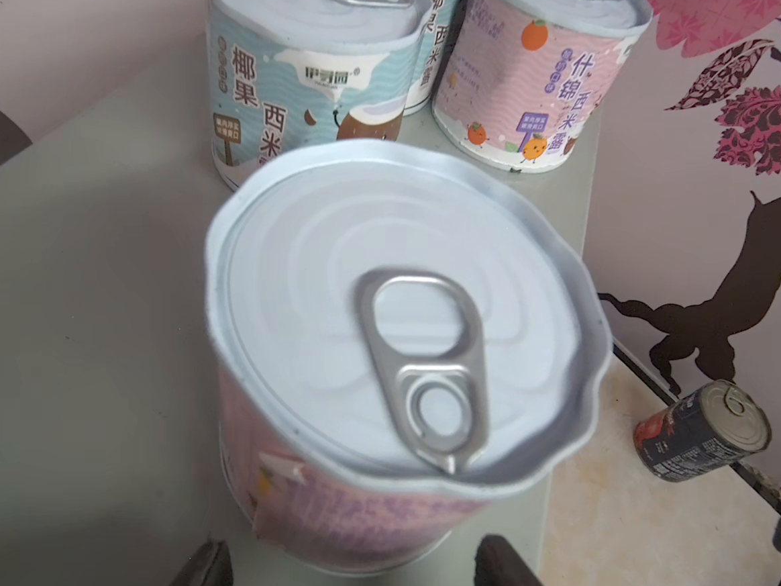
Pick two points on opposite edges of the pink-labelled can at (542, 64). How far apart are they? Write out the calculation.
Physical size ≈ 6.5 cm
Opposite edges: (461, 31), (606, 90)
Size in pixels = √((606 − 461)² + (90 − 31)²) = 157 px
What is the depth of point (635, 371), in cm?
67.6
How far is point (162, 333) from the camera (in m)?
0.136
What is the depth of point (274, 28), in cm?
12.6
